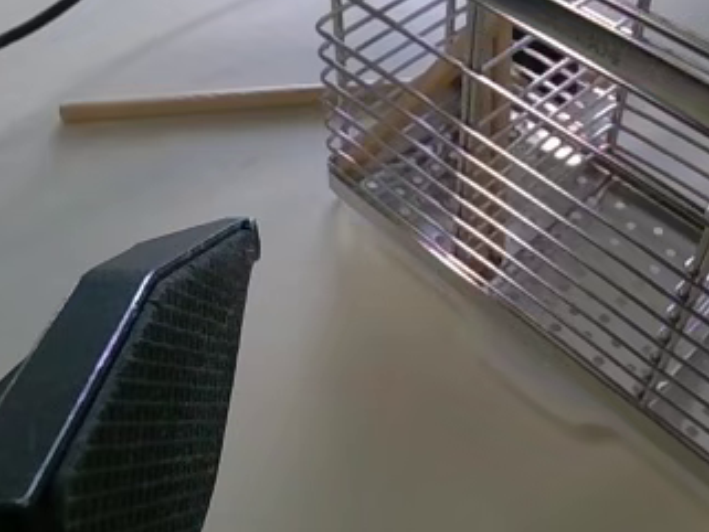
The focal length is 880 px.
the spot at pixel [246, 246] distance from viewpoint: 10.4 cm
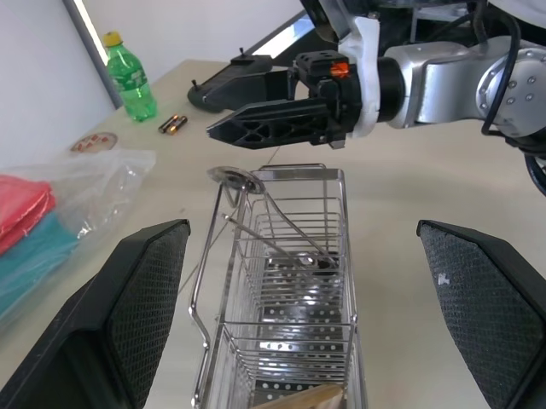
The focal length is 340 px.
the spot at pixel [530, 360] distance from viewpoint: 6.0 cm
